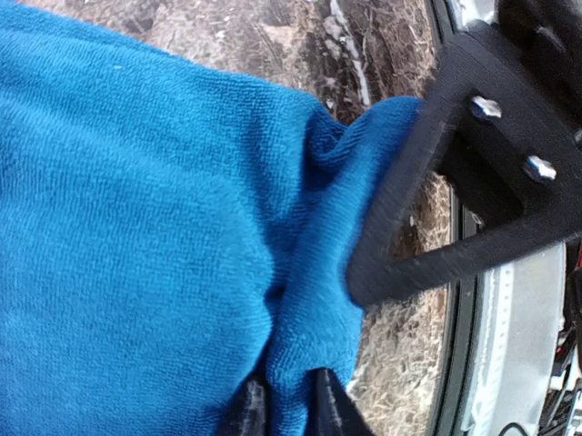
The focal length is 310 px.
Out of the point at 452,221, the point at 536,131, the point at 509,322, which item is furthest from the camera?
the point at 509,322

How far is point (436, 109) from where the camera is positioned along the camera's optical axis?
2.98 inches

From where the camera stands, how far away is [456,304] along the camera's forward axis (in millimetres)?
172

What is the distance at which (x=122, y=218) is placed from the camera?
0.072m

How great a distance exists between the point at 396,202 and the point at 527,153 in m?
0.042

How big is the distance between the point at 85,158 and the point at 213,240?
0.041m

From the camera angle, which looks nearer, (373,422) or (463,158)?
(463,158)

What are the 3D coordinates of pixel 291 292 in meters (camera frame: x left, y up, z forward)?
(-0.002, -0.022, 0.091)

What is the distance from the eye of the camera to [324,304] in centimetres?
8.8

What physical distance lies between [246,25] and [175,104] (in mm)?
52

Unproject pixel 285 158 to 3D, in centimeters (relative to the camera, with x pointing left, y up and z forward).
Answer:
(-0.1, 1.8, 9.3)

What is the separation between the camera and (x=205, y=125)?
0.087 m

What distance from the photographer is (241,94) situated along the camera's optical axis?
0.089 meters

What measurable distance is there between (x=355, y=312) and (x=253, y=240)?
3.8 cm

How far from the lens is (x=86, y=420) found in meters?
0.064

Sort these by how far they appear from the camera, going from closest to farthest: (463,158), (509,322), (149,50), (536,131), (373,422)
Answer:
(536,131), (149,50), (463,158), (373,422), (509,322)

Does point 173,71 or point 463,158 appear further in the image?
point 463,158

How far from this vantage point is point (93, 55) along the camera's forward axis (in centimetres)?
6.6

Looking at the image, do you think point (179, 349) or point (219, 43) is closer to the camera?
point (179, 349)

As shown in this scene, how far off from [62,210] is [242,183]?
0.052m

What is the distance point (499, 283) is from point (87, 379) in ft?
0.872

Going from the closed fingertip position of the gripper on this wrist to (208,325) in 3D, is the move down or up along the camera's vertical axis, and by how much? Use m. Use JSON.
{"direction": "up", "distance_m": 0.024}

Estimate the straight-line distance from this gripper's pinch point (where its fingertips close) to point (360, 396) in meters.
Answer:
0.053

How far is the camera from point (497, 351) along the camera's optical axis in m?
0.207

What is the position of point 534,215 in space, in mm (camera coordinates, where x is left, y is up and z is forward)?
(-68, 1, 65)

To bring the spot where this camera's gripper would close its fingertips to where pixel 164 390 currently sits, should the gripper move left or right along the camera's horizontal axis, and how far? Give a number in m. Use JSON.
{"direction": "left", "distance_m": 0.036}

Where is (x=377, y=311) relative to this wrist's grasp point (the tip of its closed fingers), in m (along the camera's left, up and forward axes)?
(-0.040, 0.013, 0.039)
